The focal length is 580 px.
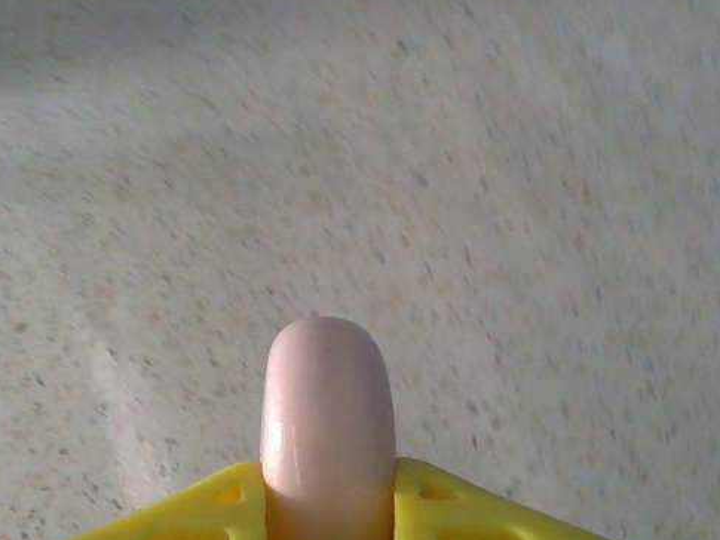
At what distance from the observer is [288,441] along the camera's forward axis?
82mm

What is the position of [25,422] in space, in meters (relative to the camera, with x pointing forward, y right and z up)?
(0.240, -0.144, -0.066)

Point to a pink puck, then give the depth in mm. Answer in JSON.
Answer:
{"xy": [327, 466], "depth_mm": 79}

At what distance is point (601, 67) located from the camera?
261 millimetres

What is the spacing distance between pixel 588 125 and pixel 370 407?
20.9 cm

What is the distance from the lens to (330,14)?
0.290 metres

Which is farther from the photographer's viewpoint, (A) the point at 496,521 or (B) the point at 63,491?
(B) the point at 63,491

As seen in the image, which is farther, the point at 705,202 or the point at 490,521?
the point at 705,202

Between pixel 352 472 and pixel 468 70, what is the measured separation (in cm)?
22.9

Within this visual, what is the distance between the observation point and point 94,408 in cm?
23.8

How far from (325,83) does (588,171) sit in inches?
4.88

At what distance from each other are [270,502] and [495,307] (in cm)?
16.8

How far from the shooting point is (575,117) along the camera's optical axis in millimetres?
255

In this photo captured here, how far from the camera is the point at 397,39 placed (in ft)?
0.917

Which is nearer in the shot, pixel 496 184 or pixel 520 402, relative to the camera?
pixel 520 402

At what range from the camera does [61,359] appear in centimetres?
24.7

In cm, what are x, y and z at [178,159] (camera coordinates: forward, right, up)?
(27.3, -8.7, 5.3)

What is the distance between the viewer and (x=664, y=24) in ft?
0.867
